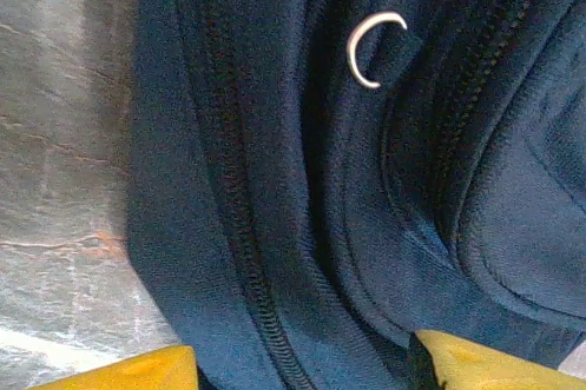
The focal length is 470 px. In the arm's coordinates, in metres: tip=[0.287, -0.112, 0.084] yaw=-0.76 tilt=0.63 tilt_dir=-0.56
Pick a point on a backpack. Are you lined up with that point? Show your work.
Backpack: pixel (294, 224)
Going straight down, the gripper lands at: (214, 274)
Gap right in the picture ~ 0.015 m
Gap up in the picture ~ 0.017 m
Picture right, in the arm's axes = (cos(yaw), sin(yaw)) = (cos(-0.76), sin(-0.76)) = (0.725, -0.689)
Picture up, in the arm's axes = (-sin(yaw), cos(yaw)) = (0.689, 0.725)
Move = gap right * picture right + gap up * picture up = 0.015 * (0.725, -0.689) + 0.017 * (0.689, 0.725) = (0.023, 0.002) m
New position = tip + move = (0.287, -0.112) + (0.023, 0.002) = (0.310, -0.110) m
Distance to move = sqrt(0.023**2 + 0.002**2) = 0.023 m
Lined up (within 0.02 m)? 0.023 >= 0.02, so no
